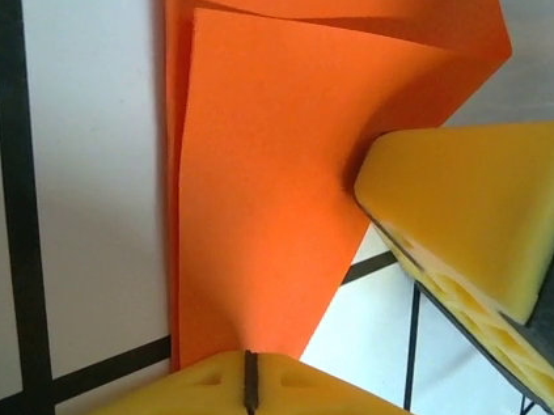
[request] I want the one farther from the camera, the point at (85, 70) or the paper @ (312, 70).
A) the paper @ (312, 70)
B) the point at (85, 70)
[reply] A
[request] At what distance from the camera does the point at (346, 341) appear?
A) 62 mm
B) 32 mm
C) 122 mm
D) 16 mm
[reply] C
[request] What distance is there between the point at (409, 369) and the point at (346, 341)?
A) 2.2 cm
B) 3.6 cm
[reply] B
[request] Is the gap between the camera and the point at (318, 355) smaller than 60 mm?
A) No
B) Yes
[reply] A
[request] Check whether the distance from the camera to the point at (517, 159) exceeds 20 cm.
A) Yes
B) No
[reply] B
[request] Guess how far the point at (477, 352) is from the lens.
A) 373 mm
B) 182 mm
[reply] B
